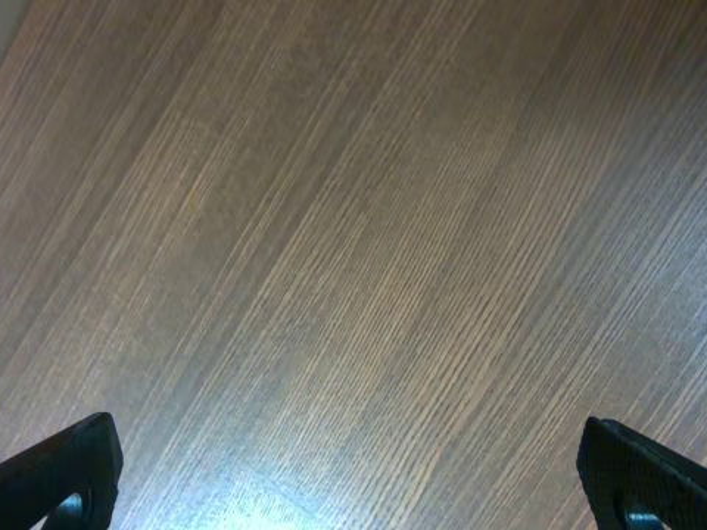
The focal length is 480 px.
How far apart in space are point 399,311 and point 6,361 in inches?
10.68

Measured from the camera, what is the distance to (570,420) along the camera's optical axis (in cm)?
25.4

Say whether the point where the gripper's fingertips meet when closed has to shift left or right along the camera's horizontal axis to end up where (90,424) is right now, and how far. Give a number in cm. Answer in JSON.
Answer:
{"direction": "left", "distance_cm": 4.8}

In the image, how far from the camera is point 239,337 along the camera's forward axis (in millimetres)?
294

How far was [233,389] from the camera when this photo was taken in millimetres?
293

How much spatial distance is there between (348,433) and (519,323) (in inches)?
4.57

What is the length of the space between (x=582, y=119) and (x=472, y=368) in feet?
0.497

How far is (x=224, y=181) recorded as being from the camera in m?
0.303

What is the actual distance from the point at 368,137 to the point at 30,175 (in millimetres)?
239

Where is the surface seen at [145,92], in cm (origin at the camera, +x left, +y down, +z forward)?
(13.9, -11.5, 31.8)

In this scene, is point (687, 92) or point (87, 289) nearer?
point (687, 92)

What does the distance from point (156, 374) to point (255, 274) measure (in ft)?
0.299

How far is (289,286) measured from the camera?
29.0cm

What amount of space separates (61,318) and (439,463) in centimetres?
26.0

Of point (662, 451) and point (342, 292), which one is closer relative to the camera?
point (662, 451)

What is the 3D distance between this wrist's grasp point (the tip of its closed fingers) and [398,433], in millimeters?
189

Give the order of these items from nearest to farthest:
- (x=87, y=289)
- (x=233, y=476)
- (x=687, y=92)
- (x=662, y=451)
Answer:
1. (x=662, y=451)
2. (x=687, y=92)
3. (x=233, y=476)
4. (x=87, y=289)

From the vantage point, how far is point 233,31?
0.308 m

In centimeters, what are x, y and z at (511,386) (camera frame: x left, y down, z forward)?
(-8.7, 6.7, 26.1)

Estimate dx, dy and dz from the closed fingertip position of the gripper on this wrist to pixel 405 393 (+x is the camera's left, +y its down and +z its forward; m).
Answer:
(-0.029, 0.039, 0.177)

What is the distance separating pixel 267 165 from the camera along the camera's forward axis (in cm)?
29.8

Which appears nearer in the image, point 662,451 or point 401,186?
point 662,451

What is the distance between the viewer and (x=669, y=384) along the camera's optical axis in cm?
24.5

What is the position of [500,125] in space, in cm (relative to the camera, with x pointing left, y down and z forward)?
(-8.4, -7.9, 27.1)

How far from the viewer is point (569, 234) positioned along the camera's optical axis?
0.852 ft

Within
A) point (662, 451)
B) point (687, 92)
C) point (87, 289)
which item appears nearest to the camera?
point (662, 451)

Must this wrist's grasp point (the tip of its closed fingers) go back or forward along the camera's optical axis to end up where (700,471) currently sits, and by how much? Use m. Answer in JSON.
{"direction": "back", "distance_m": 0.026}
